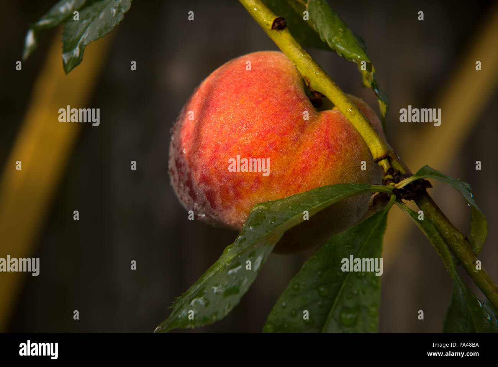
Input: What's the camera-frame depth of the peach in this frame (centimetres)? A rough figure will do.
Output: about 19 centimetres
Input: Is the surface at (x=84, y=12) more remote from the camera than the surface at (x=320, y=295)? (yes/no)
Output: yes
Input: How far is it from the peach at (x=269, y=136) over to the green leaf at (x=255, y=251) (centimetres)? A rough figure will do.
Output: about 4 centimetres
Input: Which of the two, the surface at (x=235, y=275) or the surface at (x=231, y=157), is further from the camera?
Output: the surface at (x=231, y=157)
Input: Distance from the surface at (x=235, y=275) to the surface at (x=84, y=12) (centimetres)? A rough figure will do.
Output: about 10 centimetres
